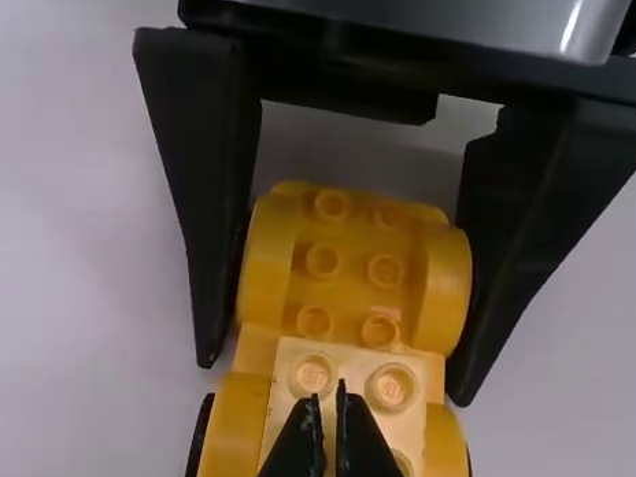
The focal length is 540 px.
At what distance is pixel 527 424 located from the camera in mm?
146

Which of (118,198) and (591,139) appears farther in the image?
(118,198)

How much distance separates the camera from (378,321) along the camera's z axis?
12.6cm

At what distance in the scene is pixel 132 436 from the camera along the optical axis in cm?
13.2

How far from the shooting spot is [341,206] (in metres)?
0.135

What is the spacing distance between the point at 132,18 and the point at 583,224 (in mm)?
158

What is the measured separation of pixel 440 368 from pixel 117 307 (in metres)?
0.086

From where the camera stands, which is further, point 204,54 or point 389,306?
point 389,306

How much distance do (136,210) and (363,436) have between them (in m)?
0.106

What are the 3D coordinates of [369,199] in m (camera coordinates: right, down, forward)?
(0.013, -0.010, 0.140)

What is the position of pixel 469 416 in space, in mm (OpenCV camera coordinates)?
(41, 48, 144)

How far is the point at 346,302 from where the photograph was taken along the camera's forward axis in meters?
0.128

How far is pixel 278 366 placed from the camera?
119 millimetres

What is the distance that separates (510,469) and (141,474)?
0.094m

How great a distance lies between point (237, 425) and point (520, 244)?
0.236ft

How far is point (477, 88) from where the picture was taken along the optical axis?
0.386 feet

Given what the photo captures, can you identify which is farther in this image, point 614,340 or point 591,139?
point 614,340

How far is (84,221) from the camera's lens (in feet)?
0.499

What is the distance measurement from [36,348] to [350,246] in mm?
85

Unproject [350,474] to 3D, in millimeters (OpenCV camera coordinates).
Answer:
(4, 30, 67)

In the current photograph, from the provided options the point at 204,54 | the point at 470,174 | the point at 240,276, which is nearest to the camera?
the point at 204,54

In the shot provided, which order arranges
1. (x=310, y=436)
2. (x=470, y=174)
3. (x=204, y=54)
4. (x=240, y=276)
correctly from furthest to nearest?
(x=470, y=174) → (x=240, y=276) → (x=204, y=54) → (x=310, y=436)

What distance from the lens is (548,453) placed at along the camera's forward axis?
143 mm
